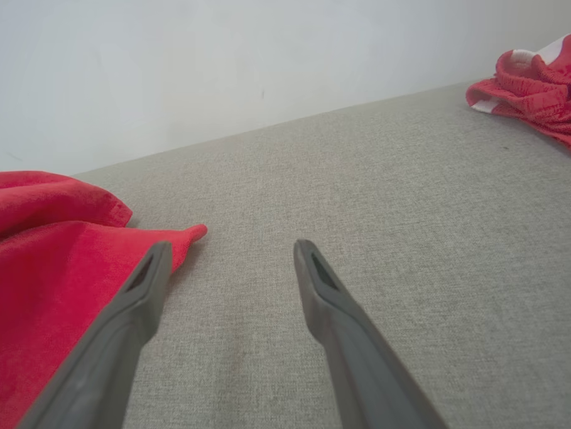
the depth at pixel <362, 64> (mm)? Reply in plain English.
499mm or so.
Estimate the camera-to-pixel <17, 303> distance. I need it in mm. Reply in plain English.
The camera is 147mm from pixel <17, 303>.
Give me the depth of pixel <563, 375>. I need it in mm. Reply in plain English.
The depth is 128mm.
